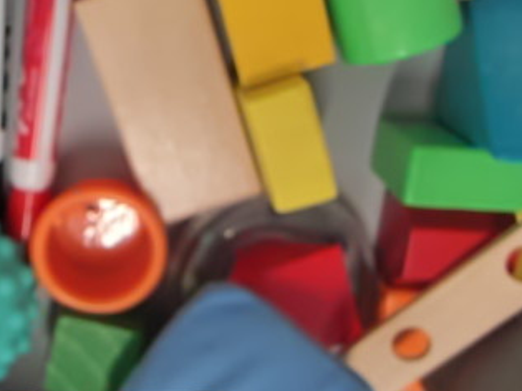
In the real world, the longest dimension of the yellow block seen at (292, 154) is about 45 mm.
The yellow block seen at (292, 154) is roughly 24 mm across.
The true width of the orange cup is 51 mm.
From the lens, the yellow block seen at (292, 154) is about 289 mm away.
